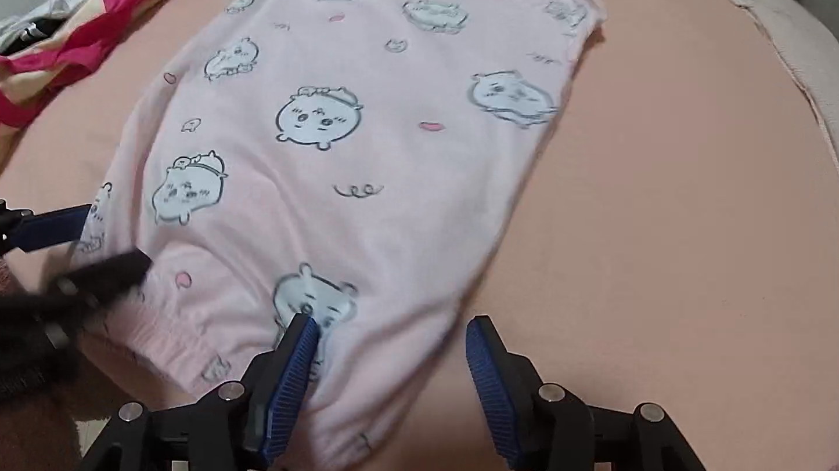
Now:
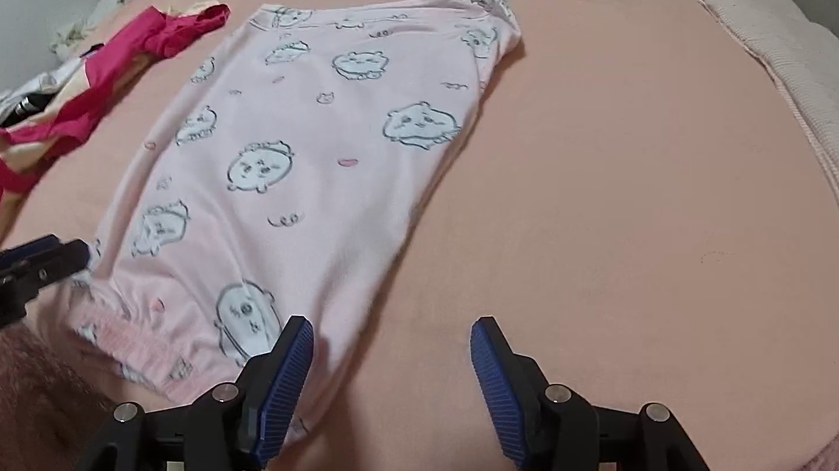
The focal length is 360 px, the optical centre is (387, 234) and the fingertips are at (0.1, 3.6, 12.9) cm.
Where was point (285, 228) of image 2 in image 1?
[357, 200]
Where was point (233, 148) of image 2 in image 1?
[282, 91]
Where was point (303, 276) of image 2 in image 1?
[384, 264]
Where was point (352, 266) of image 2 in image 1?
[443, 257]
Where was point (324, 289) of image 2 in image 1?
[409, 282]
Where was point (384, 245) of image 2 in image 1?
[481, 235]
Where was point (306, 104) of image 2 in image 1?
[372, 50]
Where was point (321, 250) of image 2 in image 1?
[406, 234]
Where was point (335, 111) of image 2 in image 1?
[409, 63]
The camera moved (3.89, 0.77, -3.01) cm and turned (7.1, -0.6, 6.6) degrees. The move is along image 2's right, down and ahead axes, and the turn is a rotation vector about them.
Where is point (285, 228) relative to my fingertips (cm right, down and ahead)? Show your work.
In image 1: (357, 200)
Lens distortion: small
With the camera's turn undone = (357, 200) rotated by (-7.1, 0.6, -6.6) degrees = (360, 248)
Parallax in x = 360 - 285 = 75 px
Pixels from centre = 360 - 387 = -27 px
Depth = (focal length * move right - pixels from centre * move ahead) / parallax = (360 * 3.89 - (-27) * (-3.01)) / 75 = (1400.4 - 81.27) / 75 = 1319.13 / 75 = 17.6 cm
Right of the camera = (x - centre x) * depth / focal length = (285 - 387) * 17.6 / 360 = -5.0 cm
Down from the camera = (y - centre y) * depth / focal length = (228 - 234) * 17.6 / 360 = -0.3 cm
From the fingertips = (right, down, depth) - fingertips = (-5.0, -0.3, 17.6) - (0.1, 3.6, 12.9) = (-5.1, -3.9, 4.7) cm
Between the fingers? no
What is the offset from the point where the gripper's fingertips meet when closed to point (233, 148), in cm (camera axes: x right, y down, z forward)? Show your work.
In image 1: (282, 91)
Lens distortion: too large to triangulate
Depth by eye ≈ 21.5 cm
Right of the camera ≈ -10.1 cm
Down from the camera ≈ -5.6 cm
From the fingertips = (right, down, depth) - fingertips = (-10.1, -5.6, 21.5) - (0.1, 3.6, 12.9) = (-10.2, -9.2, 8.6) cm
Between the fingers? no
